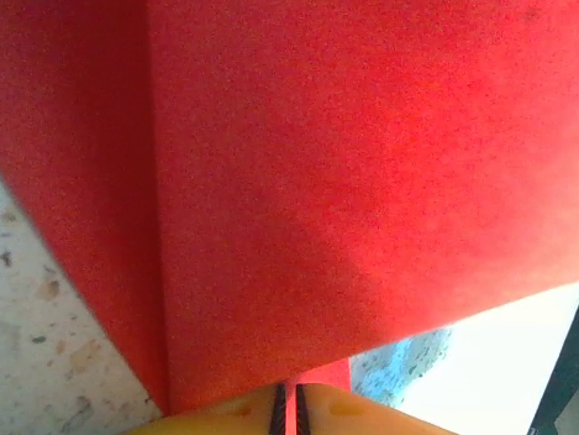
> What depth would a depth sensor at the camera report for the red sheet at (380,143)? No need to be exact. Reply in plain English.
About 7 cm from the camera.
> how far away is the spot at pixel (287,297) from the camera in this shot
No need to be exact. Reply in plain English.
The depth is 8 cm.
> What's the z-distance of the spot at pixel (274,119) from the camera? No need to be exact. Reply in plain English.
Approximately 7 cm.
> What depth does the camera see the spot at pixel (453,203) at? No need to be exact. Reply in plain English.
It's 8 cm away.
